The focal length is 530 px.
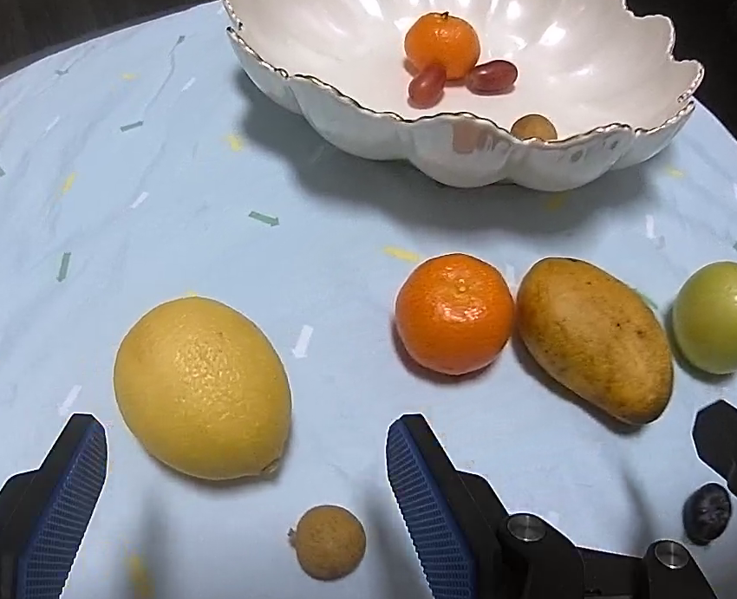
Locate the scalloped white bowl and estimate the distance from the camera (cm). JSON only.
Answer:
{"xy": [565, 158], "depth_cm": 20.5}

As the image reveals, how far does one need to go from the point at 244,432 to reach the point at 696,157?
320mm

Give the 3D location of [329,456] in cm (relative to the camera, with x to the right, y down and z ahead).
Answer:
(-1.2, 5.4, 18.0)

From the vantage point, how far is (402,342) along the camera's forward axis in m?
0.20

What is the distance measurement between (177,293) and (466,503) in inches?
6.47

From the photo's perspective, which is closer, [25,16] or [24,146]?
[24,146]

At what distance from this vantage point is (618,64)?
30.9cm

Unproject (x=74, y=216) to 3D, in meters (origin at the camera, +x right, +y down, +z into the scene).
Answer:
(-0.147, -0.043, 0.237)

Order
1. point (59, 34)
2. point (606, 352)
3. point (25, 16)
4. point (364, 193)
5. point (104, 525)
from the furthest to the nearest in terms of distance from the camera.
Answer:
point (59, 34) → point (25, 16) → point (364, 193) → point (606, 352) → point (104, 525)

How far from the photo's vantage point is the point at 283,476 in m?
0.17

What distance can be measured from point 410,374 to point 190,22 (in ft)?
1.11

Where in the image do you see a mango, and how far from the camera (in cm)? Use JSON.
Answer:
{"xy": [593, 350], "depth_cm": 18.1}

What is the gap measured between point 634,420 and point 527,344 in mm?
52

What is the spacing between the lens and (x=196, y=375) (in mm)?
142

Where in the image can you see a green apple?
[719, 315]

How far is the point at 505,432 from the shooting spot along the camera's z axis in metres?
0.19

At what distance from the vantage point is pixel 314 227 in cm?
24.4

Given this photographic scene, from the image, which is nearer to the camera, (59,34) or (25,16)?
(25,16)

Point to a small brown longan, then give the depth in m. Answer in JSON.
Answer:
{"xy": [327, 541], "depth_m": 0.146}

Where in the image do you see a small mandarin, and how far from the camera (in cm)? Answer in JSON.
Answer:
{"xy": [441, 45], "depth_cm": 29.1}

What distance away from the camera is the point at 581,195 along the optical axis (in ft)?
0.88

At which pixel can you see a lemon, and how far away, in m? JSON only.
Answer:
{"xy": [203, 387], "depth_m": 0.142}

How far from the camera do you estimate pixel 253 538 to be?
0.16m
